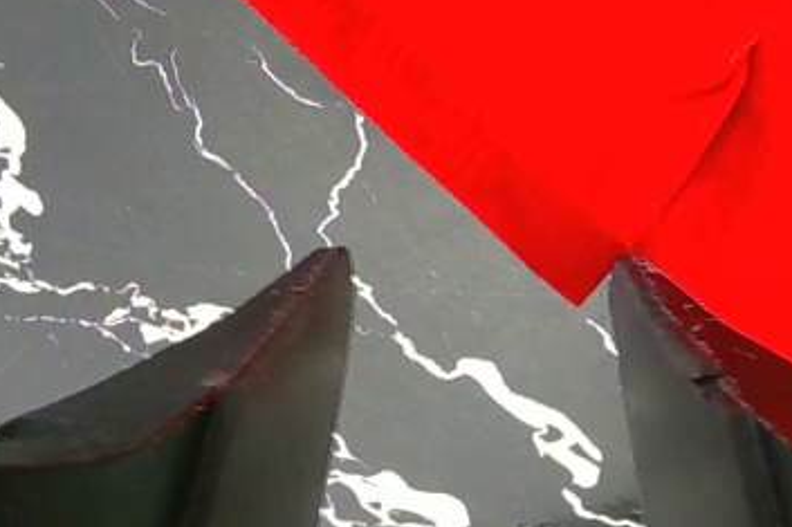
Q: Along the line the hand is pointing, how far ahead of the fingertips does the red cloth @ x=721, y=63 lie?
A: Still 0.023 meters.
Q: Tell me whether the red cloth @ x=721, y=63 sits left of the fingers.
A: No.
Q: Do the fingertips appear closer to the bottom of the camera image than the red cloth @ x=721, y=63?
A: Yes.
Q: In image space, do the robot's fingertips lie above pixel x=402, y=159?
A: No.
